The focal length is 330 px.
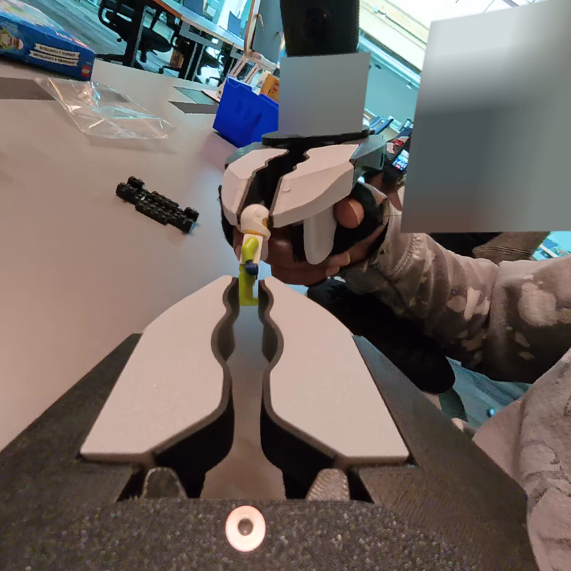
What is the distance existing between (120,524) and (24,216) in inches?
10.34

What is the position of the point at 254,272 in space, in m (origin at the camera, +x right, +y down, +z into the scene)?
(-0.013, -0.004, 0.128)

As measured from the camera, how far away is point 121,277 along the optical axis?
235 mm

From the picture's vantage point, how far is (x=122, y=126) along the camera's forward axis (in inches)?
16.41

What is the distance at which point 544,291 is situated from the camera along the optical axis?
339mm

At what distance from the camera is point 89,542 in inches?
1.65

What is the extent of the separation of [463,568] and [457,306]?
338 millimetres

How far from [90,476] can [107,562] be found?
1.7 cm

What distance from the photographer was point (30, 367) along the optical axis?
152 mm

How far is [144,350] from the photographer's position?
0.083 metres

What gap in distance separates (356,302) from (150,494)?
335mm

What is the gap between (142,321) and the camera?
21.5 cm

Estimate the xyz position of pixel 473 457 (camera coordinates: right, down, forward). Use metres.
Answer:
(0.036, 0.034, 0.066)

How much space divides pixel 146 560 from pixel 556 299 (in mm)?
392

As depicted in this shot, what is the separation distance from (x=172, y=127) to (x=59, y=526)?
0.517m

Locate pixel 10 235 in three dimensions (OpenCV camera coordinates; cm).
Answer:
(-18.9, -3.4, 20.6)

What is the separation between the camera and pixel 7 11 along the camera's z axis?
0.402 metres

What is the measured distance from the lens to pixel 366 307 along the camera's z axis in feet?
1.220
